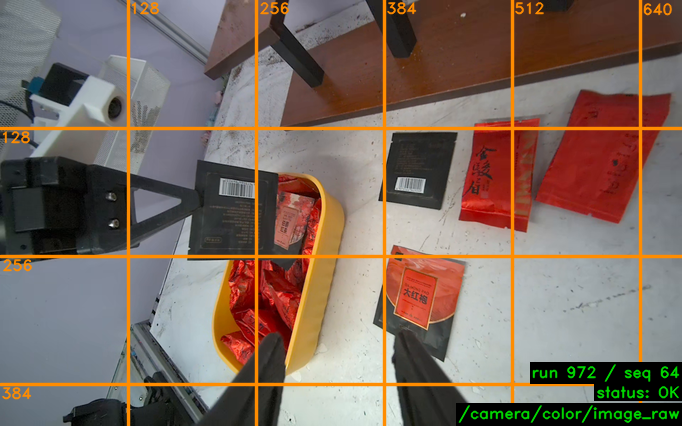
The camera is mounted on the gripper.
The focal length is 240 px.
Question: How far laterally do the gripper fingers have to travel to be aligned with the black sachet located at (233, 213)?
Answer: left 10.5 centimetres

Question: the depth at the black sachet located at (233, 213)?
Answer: 23.8 centimetres

